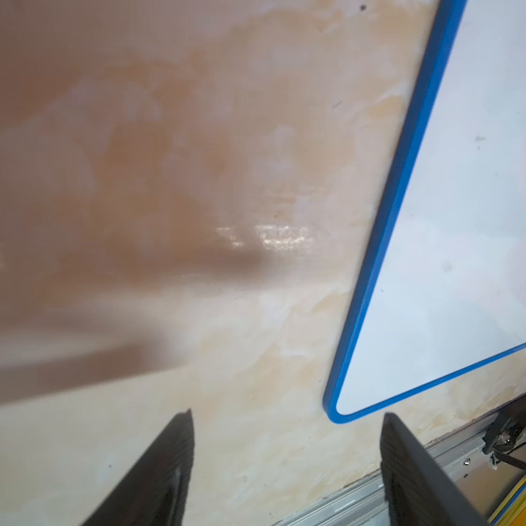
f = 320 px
How far must I translate sideways so my jaws align with the thin blue strip located at (436, 59)?
[a] right by 4 centimeters [b] left by 4 centimeters

a

Distance from the jaw tips to the thin blue strip located at (436, 59) along the approach axis?
[a] 10 centimeters [b] 5 centimeters

b

To aim the TCP right at the thin blue strip located at (436, 59), is that up or down in the image?
[a] up [b] down

a

